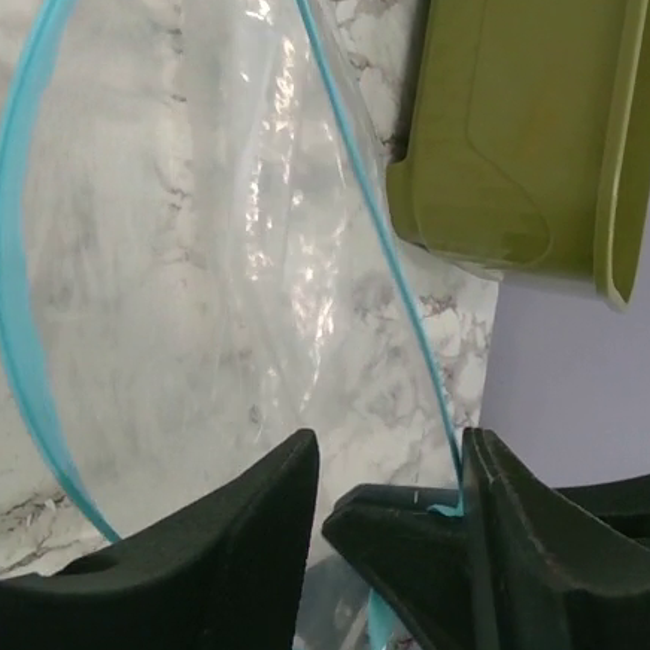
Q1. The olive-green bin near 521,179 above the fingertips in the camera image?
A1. yes

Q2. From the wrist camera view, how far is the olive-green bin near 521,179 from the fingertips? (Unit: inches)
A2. approx. 12.5 inches

